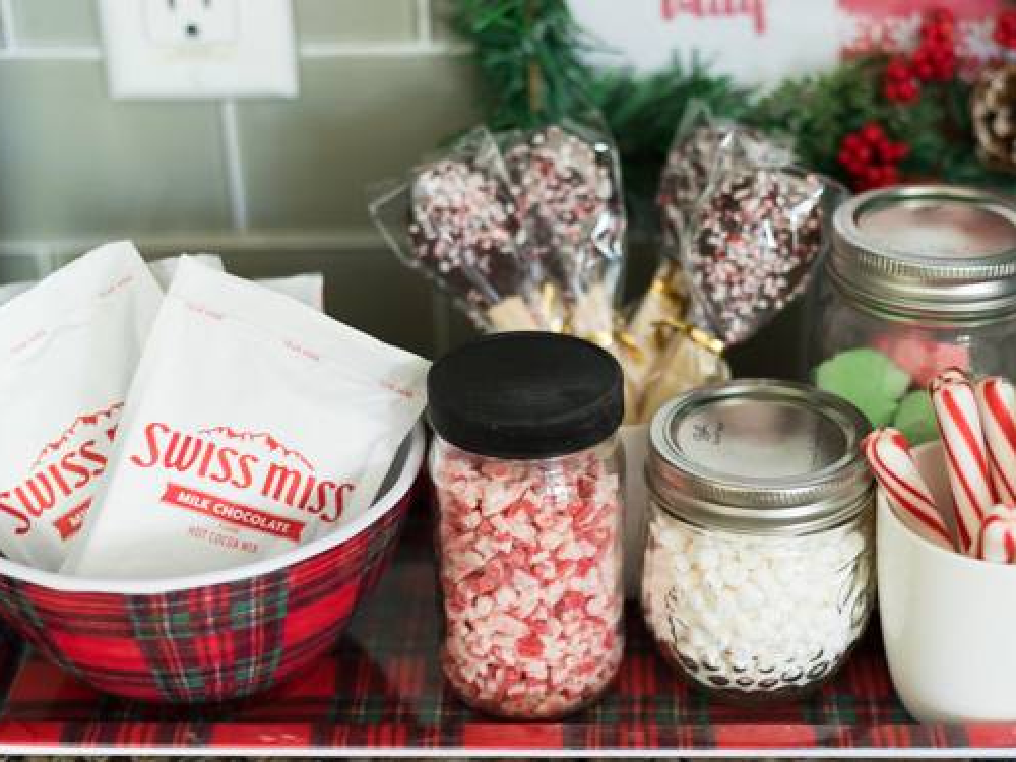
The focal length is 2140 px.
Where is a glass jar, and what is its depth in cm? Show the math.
Location: (529, 521)
Edges: (521, 334), (533, 716)
Size in pixels = sqrt((533 - 521)^2 + (716 - 334)^2) = 382 px
Real size ≈ 11.8 cm
Depth = focal length * real size / size in pixels = 2140 * 11.8 / 382 = 66.1 cm
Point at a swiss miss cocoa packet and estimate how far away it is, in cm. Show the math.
Location: (244, 431)
Edges: (70, 574), (370, 338)
Size in pixels = sqrt((370 - 70)^2 + (574 - 338)^2) = 382 px
Real size ≈ 12.1 cm
Depth = focal length * real size / size in pixels = 2140 * 12.1 / 382 = 67.8 cm
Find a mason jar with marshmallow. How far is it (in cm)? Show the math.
Location: (758, 539)
Edges: (754, 702), (763, 381)
Size in pixels = sqrt((763 - 754)^2 + (702 - 381)^2) = 321 px
Real size ≈ 10.1 cm
Depth = focal length * real size / size in pixels = 2140 * 10.1 / 321 = 67.3 cm
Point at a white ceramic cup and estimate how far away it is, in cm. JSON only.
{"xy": [988, 618], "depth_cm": 64.9}
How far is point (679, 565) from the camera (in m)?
0.673
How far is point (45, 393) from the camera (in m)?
0.685
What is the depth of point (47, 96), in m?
0.794
